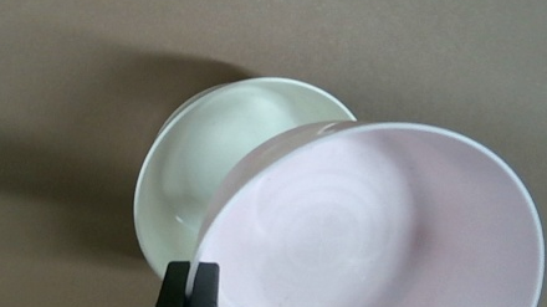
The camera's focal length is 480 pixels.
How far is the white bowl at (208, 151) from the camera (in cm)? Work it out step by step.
Real span ≈ 10.5 cm
Edge pixels: (134, 228), (301, 83)
Span in pixels = √((301 - 134)² + (228 - 83)²) = 221 px
Depth = focal length × real span / span in pixels = 480 × 10.5 / 221 = 22.8 cm
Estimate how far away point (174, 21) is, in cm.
23.4
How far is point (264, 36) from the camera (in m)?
0.247
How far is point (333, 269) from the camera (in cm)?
19.0
